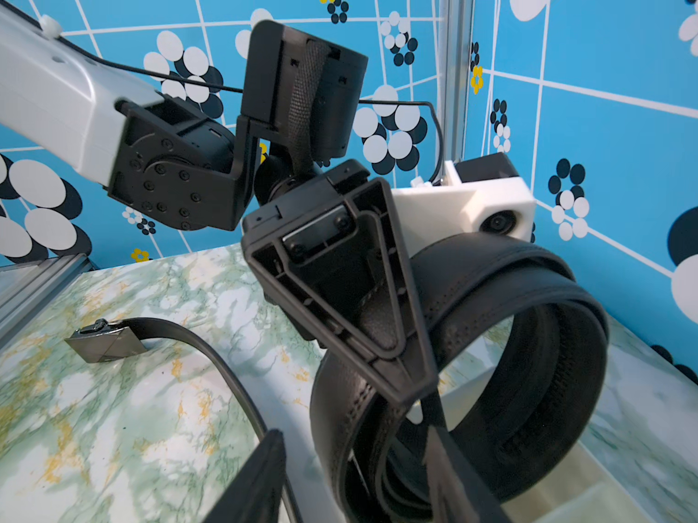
When adding a border on one side to centre the storage roll at 582,502, which side is left without a border, left or right?
Answer:
Left
To drag a cursor across this photo from the storage roll at 582,502 to the loose belt at 195,344, which way would you move the mouse, right or left?
Answer:
Left
Tearing strips off a print of this image starting at its bottom, which of the storage roll at 582,502 or the coiled belt at 510,296 is torn away first?
Answer:
The storage roll
Suppose the picture is drawn on a screen starting at its top row. Which shows up first, the coiled belt at 510,296 or the storage roll at 582,502?
Answer:
The coiled belt
With x increasing rightward, is the step dx from the image centre to the coiled belt at 510,296 positive?
Answer:
Yes
A speaker who always confuses left and right asks for 'the left one' of the loose belt at 195,344 and the coiled belt at 510,296 in this picture. Which do they actually want, the loose belt at 195,344 or the coiled belt at 510,296?
Answer:
The coiled belt
